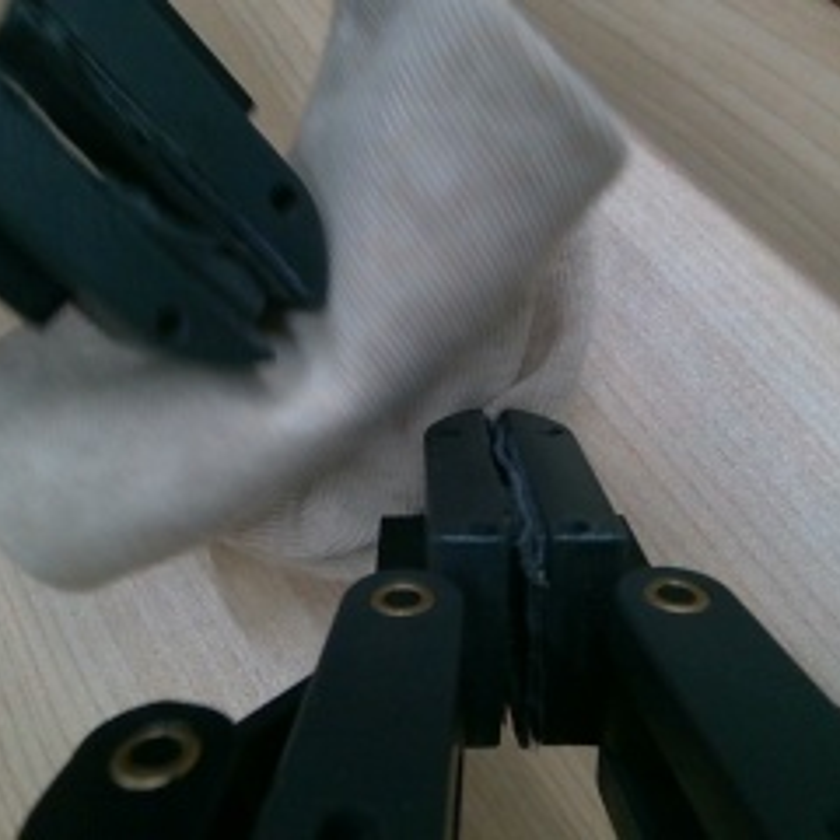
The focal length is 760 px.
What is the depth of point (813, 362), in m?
0.118
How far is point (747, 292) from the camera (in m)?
0.123
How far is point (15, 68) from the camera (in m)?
0.069
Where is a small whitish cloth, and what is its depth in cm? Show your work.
Pixel: (134, 456)
Edges: (56, 583), (575, 78)
Apparent size = sqrt((575 - 56)**2 + (583 - 78)**2) = 724 px
Real size ~ 8.0 cm
Distance = focal length * real size / apparent size = 760 * 8.0 / 724 = 8.4 cm
